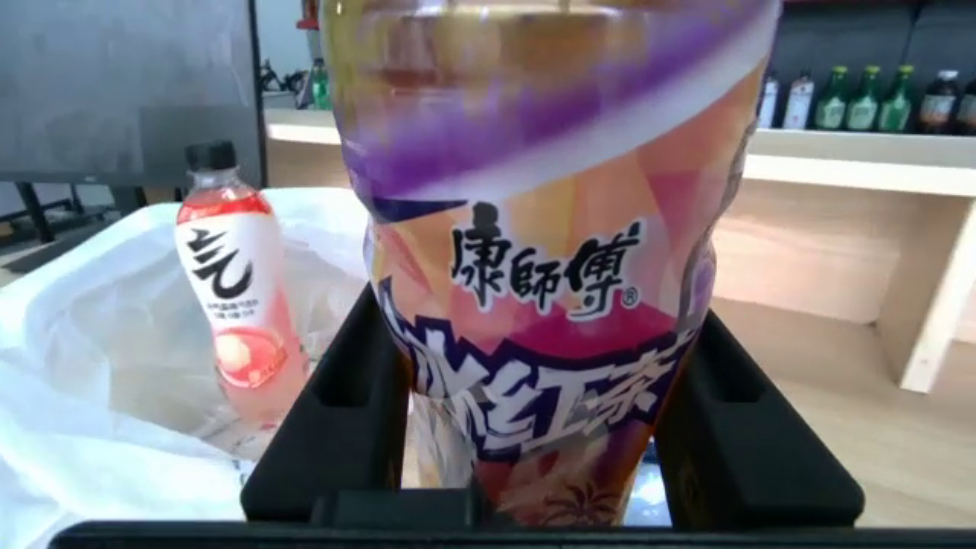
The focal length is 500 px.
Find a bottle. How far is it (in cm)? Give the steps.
Position in the image: (229, 231)
Endpoints: (197, 296), (282, 269)
Size in the image = √((282 - 197)² + (296 - 269)²) = 89 px
Actual size ≈ 5.7 cm
Distance = focal length × actual size / size in the image = 500 × 5.7 / 89 = 32.0 cm
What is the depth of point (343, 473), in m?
0.07
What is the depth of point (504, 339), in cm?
7.1
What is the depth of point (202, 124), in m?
0.61
